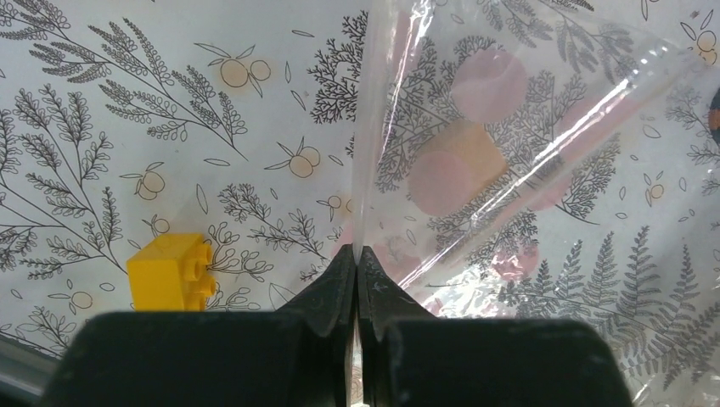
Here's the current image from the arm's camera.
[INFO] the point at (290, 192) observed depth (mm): 168
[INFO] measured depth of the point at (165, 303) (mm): 144
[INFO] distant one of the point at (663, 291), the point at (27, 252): point at (663, 291)
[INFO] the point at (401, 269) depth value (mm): 184
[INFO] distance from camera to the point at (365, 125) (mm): 163
